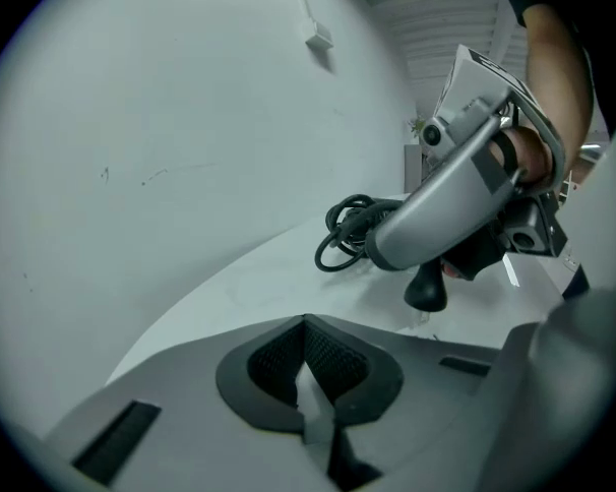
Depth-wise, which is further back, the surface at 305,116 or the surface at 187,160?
The surface at 305,116 is further away.
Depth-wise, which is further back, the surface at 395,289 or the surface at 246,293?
The surface at 246,293 is further away.
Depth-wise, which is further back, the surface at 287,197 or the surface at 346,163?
The surface at 346,163 is further away.
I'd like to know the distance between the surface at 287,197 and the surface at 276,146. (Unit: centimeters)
Approximately 12.0 centimeters.
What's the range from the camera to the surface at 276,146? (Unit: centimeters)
The surface at 276,146 sits about 30.1 centimeters away.
